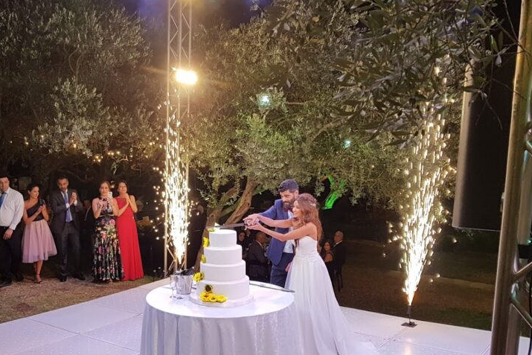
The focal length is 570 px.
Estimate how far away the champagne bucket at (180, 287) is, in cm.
546.1
